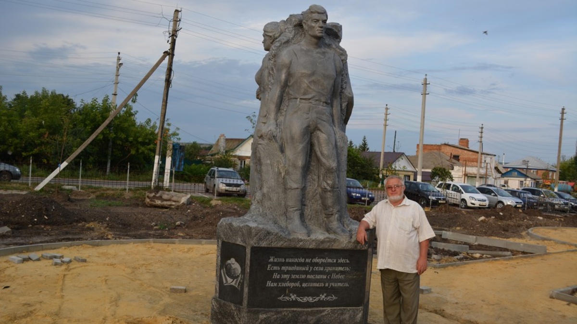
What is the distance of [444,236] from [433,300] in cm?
747

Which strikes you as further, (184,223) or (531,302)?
(184,223)

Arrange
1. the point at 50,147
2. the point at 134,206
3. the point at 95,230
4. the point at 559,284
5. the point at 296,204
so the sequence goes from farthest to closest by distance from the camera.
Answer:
the point at 50,147 → the point at 134,206 → the point at 95,230 → the point at 559,284 → the point at 296,204

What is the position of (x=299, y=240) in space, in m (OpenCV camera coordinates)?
(0.10, 0.74, 5.29)

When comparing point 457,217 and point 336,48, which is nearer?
point 336,48

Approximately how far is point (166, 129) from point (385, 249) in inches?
1010

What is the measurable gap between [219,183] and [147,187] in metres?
2.99

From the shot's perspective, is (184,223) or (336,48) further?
(184,223)

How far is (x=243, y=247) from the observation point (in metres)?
5.22

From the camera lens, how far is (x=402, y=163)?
56.2 m

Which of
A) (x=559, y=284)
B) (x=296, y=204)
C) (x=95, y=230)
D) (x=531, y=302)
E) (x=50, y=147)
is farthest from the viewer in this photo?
(x=50, y=147)

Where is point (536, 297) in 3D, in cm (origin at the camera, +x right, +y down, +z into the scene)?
(352, 193, 799)

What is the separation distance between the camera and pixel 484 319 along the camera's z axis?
21.7ft

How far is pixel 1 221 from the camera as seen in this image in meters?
12.1

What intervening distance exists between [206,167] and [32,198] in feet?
71.5

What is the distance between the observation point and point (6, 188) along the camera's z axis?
19.8 m

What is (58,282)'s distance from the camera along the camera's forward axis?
707 cm

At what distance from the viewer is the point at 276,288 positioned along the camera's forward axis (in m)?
5.21

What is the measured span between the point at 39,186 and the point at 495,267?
634 inches

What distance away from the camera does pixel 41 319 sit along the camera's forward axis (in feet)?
17.6

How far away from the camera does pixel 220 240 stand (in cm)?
550

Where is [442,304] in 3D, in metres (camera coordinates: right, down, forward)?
(1.99, 1.84, 7.26)

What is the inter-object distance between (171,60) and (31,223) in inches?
438
